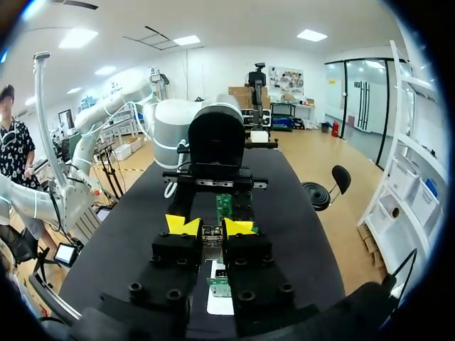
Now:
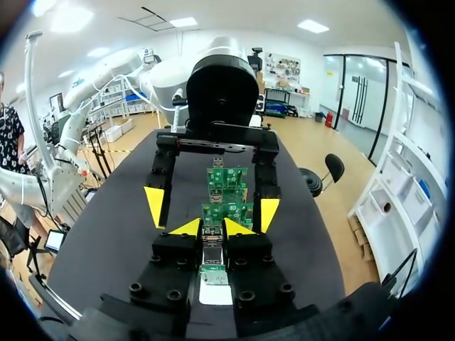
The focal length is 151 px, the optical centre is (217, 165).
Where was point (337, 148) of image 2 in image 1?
[344, 157]
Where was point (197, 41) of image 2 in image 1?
[202, 59]
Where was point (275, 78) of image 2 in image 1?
[280, 92]
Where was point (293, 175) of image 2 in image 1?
[297, 190]
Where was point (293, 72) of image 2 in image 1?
[297, 84]
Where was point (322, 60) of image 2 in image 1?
[324, 69]
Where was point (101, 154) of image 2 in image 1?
[111, 173]
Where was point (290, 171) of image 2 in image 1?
[294, 186]
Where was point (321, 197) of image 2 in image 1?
[329, 209]
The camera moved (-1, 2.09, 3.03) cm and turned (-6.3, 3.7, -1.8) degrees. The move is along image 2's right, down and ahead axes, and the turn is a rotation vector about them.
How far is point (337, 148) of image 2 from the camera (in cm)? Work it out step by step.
In image 1: (344, 157)
Lens distortion: too large to triangulate
Estimated depth: about 224.9 cm
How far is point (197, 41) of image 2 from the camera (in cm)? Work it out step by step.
In image 1: (202, 59)
Lens distortion: too large to triangulate
Estimated depth: about 306.6 cm
